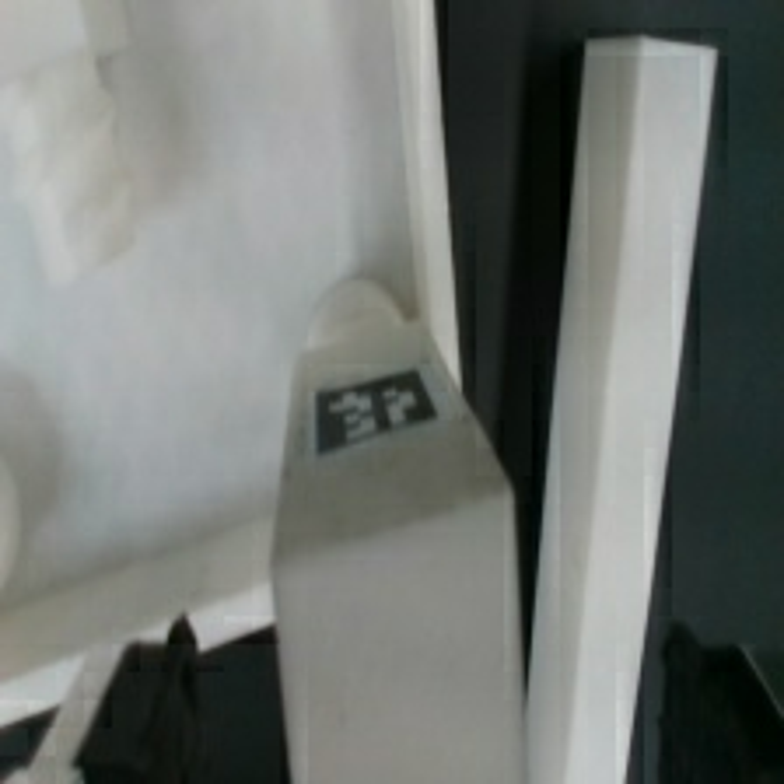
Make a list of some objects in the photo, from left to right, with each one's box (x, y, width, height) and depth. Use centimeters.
- white tray: [0, 0, 458, 724]; 15.0 cm
- white round object: [0, 458, 21, 134]; 15.3 cm
- crumpled white object: [4, 49, 129, 235]; 12.3 cm
- white rectangular box: [273, 326, 252, 458]; 6.7 cm
- white round object: [308, 280, 94, 70]; 15.8 cm
- long white bar: [528, 38, 186, 746]; 13.4 cm

